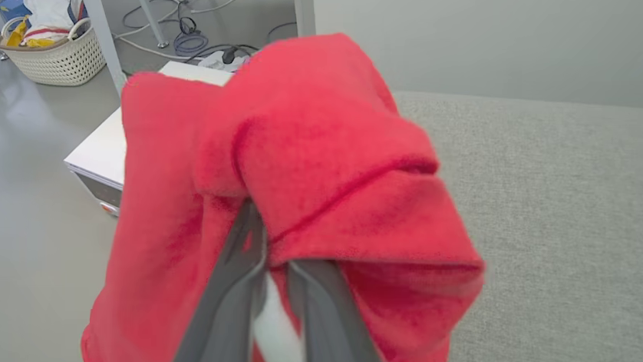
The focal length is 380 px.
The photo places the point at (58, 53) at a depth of 94 cm.
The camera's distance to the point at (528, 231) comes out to 27 cm.
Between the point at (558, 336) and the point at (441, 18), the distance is 44 cm.
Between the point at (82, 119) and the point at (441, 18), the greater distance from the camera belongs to the point at (82, 119).
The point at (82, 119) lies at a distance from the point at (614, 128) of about 112 cm.
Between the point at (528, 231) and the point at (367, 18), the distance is 41 cm.
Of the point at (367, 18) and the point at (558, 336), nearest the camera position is the point at (558, 336).
